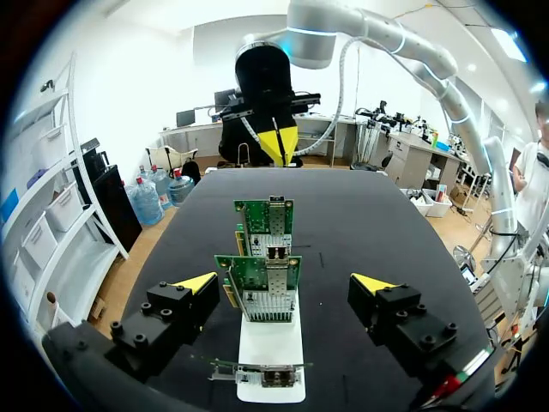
> Taking 360 cm as the threshold, is the spot at (184, 161) beyond it from the camera? Return a boolean.
false
> i need the depth for the spot at (324, 277)
A rough figure will do.
approximately 28 cm
> What's the distance between the spot at (184, 161) and the spot at (360, 307)? A rough figure will do.
approximately 217 cm
> For this image, is the camera closer to the spot at (357, 127) or not, when compared with the spot at (135, 150)? Return a boolean.
false
> If I'm looking through this camera, how far away is the spot at (379, 160)? A rough figure will do.
approximately 204 cm
